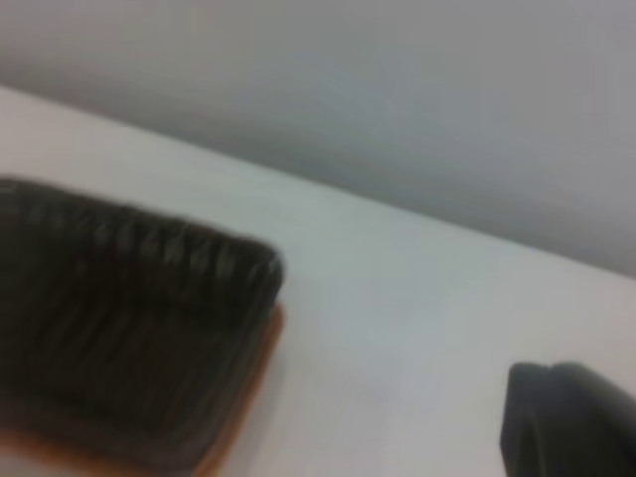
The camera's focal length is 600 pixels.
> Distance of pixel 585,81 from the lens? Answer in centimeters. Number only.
65.3
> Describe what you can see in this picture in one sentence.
A dark, open basket or tray with a tan lower edge sits on the left of a white surface, with a plain grey area behind it and a dark object, probably part of my gripper, at the lower right.
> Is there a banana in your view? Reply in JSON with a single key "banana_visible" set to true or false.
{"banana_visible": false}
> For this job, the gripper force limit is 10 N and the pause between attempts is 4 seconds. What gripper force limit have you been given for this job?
The gripper force limit is 10 N.
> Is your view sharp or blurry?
The view is blurry, with soft edges throughout.
